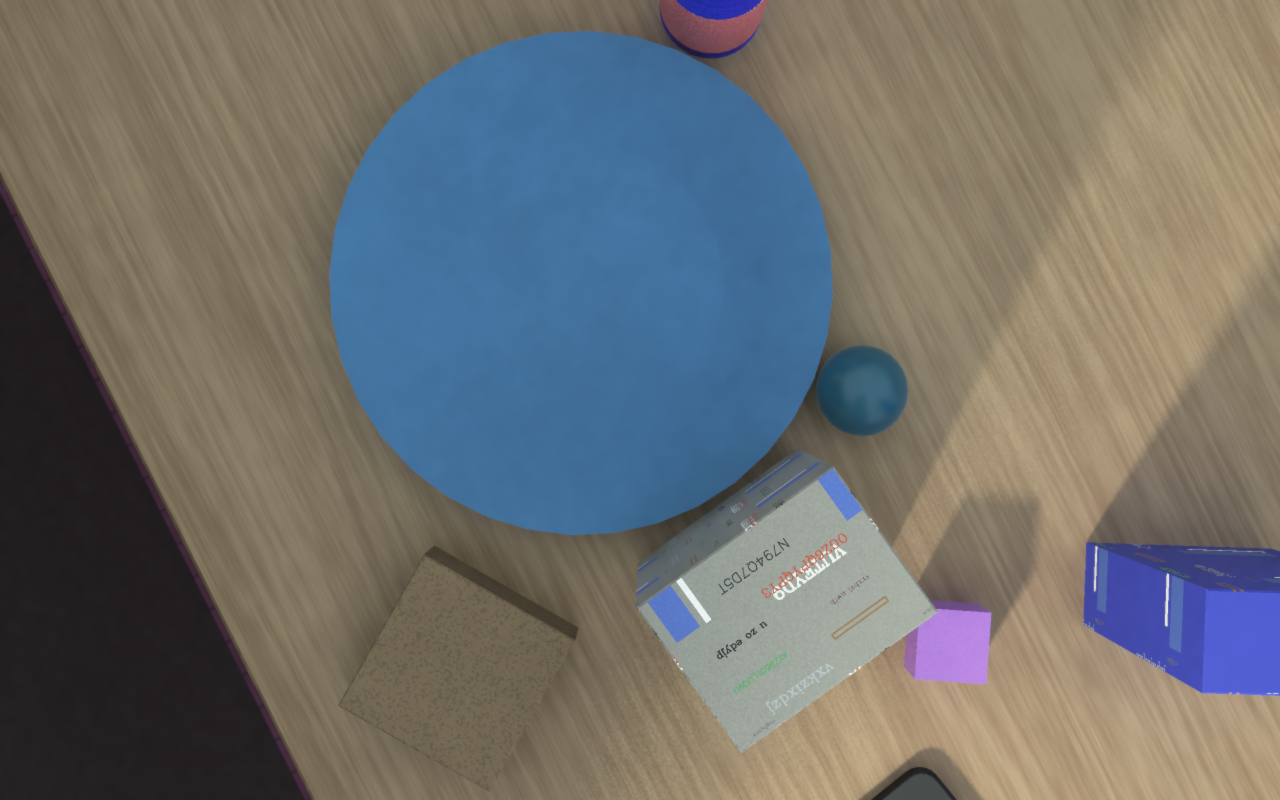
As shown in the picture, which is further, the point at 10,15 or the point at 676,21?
the point at 10,15

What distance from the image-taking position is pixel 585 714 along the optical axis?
848mm

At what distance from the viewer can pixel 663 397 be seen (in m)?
0.841

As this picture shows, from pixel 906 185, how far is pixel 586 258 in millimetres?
157

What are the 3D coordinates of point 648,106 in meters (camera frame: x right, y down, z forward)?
(0.004, -0.139, 0.831)

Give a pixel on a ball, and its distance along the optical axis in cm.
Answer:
(862, 390), 80.2 cm

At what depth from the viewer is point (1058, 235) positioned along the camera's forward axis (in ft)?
2.767

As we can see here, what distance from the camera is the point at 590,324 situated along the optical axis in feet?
2.758

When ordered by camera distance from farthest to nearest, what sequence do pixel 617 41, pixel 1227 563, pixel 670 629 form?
pixel 617 41
pixel 1227 563
pixel 670 629

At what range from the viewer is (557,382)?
84.1 centimetres

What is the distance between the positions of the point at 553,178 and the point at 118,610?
687 millimetres

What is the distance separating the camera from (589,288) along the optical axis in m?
0.840

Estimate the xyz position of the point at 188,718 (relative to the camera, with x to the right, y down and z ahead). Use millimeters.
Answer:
(-358, 252, 1393)

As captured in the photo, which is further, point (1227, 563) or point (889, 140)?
point (889, 140)

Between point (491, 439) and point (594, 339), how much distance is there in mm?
68

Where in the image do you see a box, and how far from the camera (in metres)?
[778,596], 0.684 metres

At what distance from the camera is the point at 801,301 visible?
2.707ft

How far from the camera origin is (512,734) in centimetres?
80.6

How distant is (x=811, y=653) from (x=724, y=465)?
15.7 centimetres
